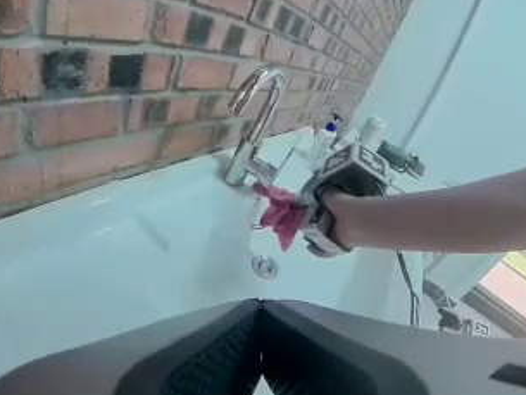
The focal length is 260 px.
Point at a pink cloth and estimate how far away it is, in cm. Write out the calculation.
Location: (285, 214)
Endpoints: (261, 227), (293, 195)
Apparent size = √((293 − 261)² + (227 − 195)²) = 45 px
Actual size ≈ 9.0 cm
Distance from the camera = focal length × actual size ÷ apparent size = 260 × 9.0 ÷ 45 = 52.0 cm
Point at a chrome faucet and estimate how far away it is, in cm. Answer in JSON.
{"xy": [245, 161], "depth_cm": 52.0}
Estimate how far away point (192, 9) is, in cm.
29.8
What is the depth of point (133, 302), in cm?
29.2
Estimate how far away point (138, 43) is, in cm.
27.0
